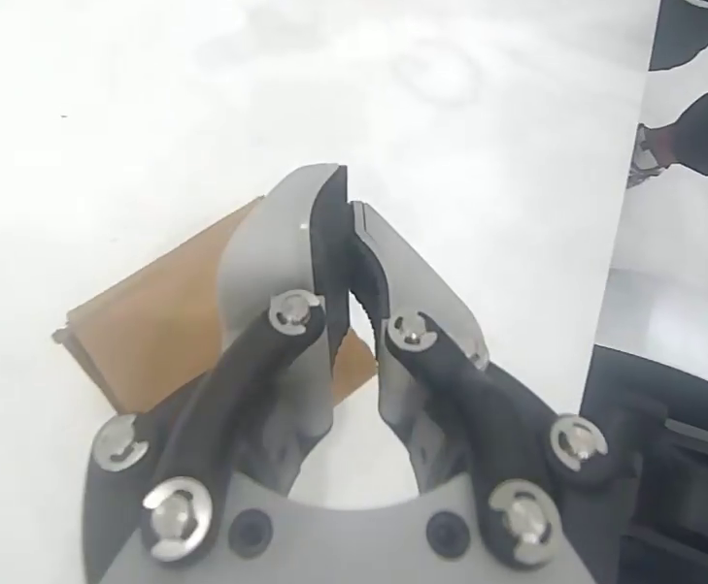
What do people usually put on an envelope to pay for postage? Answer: A stamp
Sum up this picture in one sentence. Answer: A two-jaw gripper reaches over a white surface with a brown cardboard box lying beneath it.
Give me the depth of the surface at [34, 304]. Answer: 23.5 cm
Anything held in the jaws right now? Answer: No, the jaws look nearly closed with nothing held between them.
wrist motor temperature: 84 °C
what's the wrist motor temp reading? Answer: 84 °C
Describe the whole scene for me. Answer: A grey and black gripper points out over a bright white surface, partly covering a brown cardboard box. Past the surface's right edge there's a pale floor, some dark equipment, and what looks like part of a person's leg and shoe.
